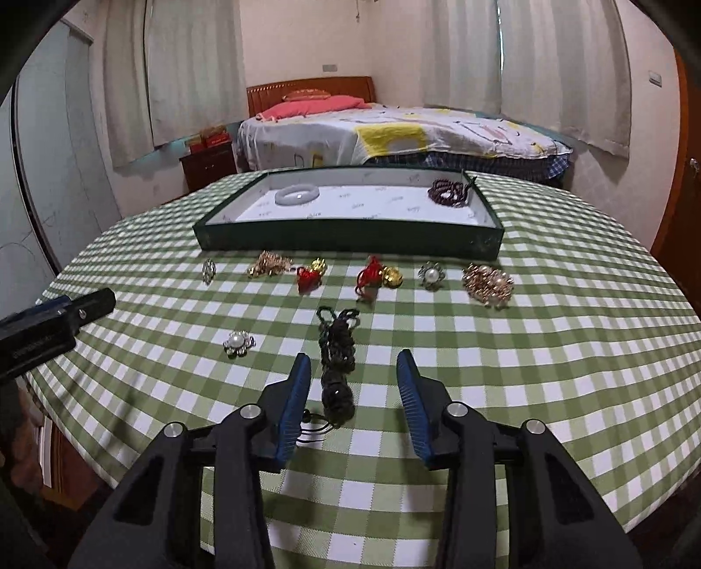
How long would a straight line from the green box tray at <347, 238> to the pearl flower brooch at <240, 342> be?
That's roughly 13.5 centimeters.
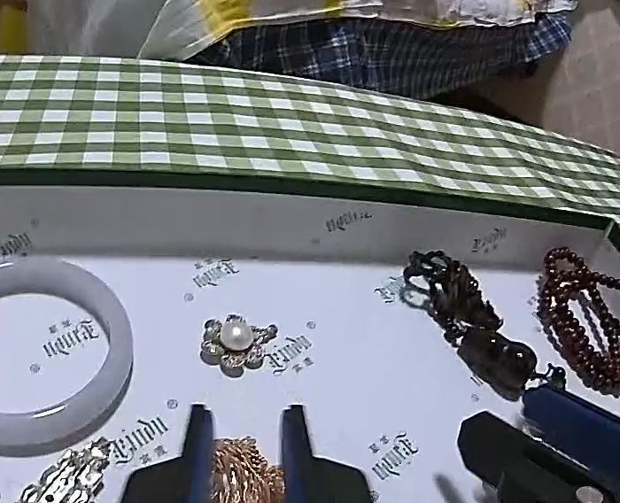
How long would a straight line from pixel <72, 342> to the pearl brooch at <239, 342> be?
That's roughly 5.4 centimeters.
